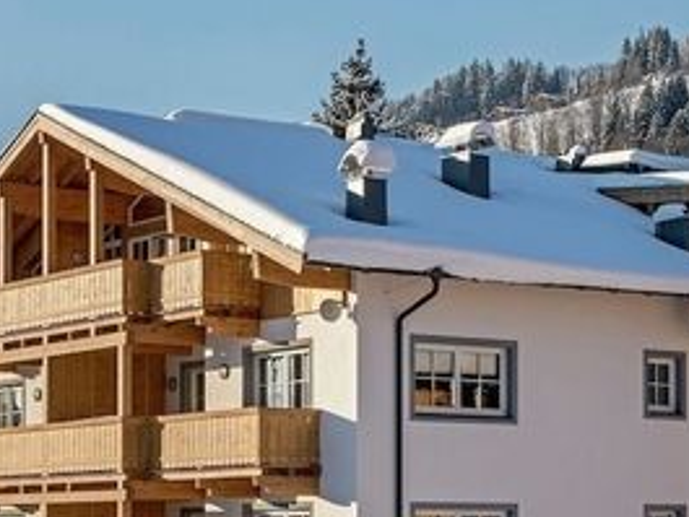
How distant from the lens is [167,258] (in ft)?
109

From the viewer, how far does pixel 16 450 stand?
36137mm

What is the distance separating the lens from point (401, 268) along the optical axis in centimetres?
3003

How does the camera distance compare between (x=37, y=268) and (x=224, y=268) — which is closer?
(x=224, y=268)

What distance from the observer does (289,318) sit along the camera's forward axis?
106ft

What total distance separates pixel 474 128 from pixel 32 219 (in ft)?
27.1

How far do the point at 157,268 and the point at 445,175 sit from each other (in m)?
5.64

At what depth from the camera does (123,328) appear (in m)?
33.3

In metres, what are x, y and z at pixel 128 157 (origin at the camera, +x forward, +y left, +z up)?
(33.70, 3.35, 1.57)

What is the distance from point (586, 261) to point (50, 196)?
918 centimetres

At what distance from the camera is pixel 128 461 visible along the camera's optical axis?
33257mm

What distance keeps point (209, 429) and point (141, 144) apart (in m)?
4.76

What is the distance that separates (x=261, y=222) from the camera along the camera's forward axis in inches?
1194

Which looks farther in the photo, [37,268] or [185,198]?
[37,268]

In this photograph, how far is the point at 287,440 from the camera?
3084 cm

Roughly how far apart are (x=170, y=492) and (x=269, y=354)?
264 cm

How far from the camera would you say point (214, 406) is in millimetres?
34106

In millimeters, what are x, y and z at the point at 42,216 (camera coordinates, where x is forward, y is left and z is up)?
(36797, 5112, 703)

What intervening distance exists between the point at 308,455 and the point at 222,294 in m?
3.00

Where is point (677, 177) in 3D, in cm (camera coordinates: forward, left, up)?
(3760, -579, 140)

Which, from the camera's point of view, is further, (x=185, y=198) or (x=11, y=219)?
(x=11, y=219)
